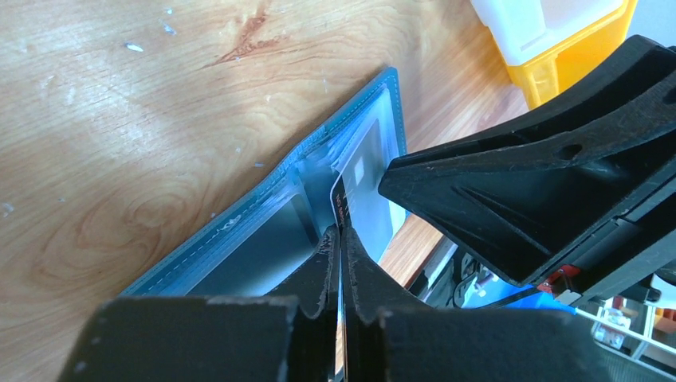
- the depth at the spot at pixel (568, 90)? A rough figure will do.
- 151 mm
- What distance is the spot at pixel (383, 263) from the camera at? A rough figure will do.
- 232 mm
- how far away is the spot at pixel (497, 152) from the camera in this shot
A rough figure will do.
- 145 mm
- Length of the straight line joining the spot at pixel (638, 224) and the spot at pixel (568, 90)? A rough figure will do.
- 64 mm
